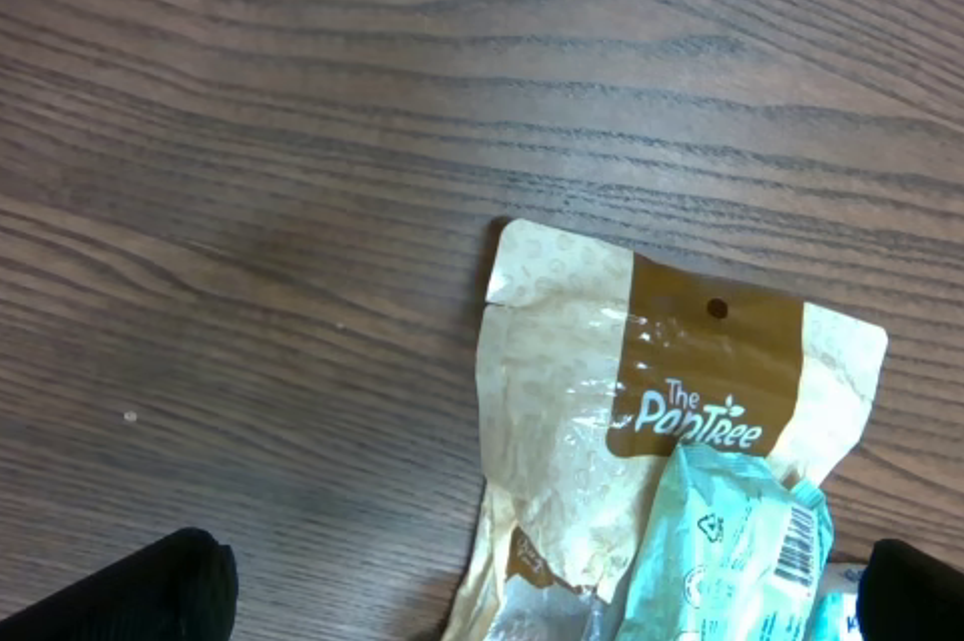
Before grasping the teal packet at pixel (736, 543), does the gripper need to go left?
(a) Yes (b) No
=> b
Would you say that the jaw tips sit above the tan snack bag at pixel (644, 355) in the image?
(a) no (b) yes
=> a
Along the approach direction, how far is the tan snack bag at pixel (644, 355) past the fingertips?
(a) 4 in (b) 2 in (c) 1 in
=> a
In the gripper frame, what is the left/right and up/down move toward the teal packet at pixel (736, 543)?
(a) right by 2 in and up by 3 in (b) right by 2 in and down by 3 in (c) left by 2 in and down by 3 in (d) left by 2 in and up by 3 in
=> b
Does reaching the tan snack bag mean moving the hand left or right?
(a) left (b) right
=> b
